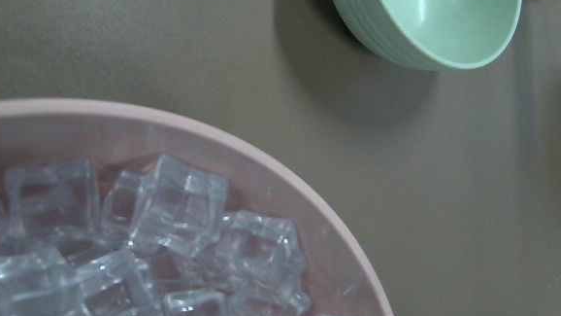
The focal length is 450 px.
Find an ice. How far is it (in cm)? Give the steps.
Location: (180, 187)
Edges: (170, 247), (198, 170)
Size in the image = sqrt((198 - 170)^2 + (247 - 170)^2) = 82 px
True size ≈ 3.2 cm
Depth = focal length * true size / size in the image = 450 * 3.2 / 82 = 17.6 cm
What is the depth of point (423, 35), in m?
0.293
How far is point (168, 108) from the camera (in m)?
0.218
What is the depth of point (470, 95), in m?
0.334
